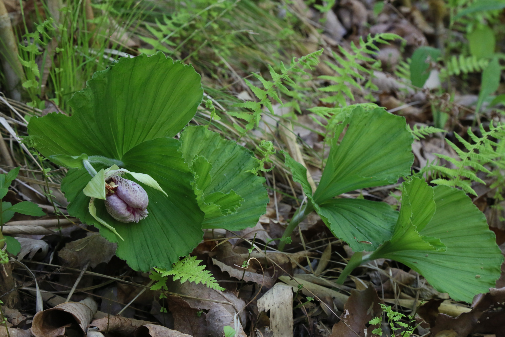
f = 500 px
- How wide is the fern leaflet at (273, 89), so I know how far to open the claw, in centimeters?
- 4.3 centimeters
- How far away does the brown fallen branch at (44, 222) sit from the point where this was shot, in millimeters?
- 528 millimeters
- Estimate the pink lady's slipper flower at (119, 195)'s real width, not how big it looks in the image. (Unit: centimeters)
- 7.1 centimeters
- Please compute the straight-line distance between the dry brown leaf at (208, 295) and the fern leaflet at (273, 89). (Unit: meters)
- 0.243 meters
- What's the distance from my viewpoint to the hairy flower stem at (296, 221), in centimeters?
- 54.8 centimeters
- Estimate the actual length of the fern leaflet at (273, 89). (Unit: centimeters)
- 12.8 centimeters
